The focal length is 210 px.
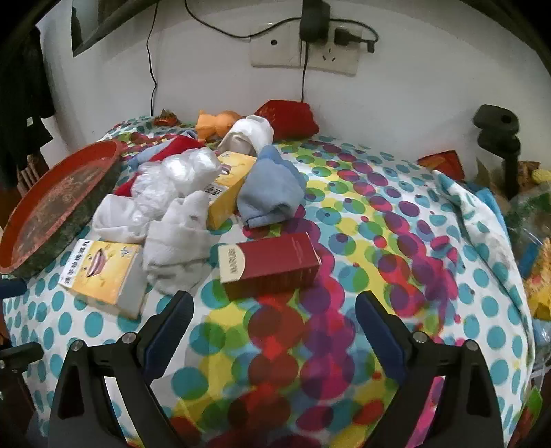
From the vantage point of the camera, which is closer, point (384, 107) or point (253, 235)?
point (253, 235)

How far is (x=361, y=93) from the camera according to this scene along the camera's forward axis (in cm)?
24.9

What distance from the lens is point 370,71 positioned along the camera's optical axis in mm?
217

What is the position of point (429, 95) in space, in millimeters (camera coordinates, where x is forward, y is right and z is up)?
(200, 227, 204)

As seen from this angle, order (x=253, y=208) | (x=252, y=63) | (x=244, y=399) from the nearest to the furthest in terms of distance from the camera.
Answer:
1. (x=244, y=399)
2. (x=253, y=208)
3. (x=252, y=63)

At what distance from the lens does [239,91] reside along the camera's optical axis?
315 millimetres

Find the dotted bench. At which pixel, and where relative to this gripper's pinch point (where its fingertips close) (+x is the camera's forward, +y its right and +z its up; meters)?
[396,193], offset (0.095, 0.147, 0.086)

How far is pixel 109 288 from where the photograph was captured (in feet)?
0.360

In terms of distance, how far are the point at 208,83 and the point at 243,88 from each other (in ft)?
0.252

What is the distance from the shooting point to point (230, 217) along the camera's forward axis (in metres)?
0.195

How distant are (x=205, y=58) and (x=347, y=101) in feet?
0.879

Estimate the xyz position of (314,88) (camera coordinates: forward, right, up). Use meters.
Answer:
(0.271, 0.061, 0.226)

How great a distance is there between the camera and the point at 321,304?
0.139 meters

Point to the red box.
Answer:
(272, 266)

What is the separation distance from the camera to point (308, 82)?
0.267 metres

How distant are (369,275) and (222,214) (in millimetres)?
134

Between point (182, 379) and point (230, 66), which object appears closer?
point (182, 379)

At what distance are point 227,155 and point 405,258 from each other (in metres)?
0.206

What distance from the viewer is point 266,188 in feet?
0.547
